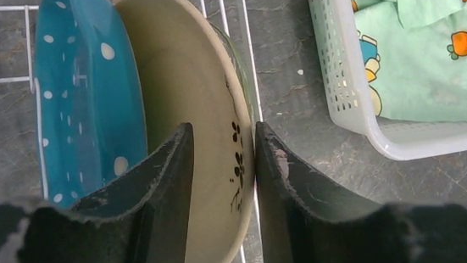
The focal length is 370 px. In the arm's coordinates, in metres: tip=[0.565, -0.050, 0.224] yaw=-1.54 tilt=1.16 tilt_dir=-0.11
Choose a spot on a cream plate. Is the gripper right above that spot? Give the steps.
Cream plate: pixel (189, 92)
Going straight down, the gripper lands at: (223, 130)
Offset right in the image ≈ -0.009 m
Offset up in the image ≈ 0.020 m
Image right, in the arm's axes = (cos(yaw), sin(yaw)) = (cos(-1.54), sin(-1.54)) = (0.031, -1.000)
Image up, in the arm's axes = (-sin(yaw), cos(yaw)) = (1.000, 0.031)
Move = offset right × image right + offset up × image up = -0.009 × (0.031, -1.000) + 0.020 × (1.000, 0.031) = (0.020, 0.010) m
Goal = tip + move = (0.565, -0.050) + (0.020, 0.010) = (0.585, -0.040) m
Length of the move = √(0.020² + 0.010²) = 0.022 m
Lined up (within 0.02 m)? 0.022 ≥ 0.02, so no
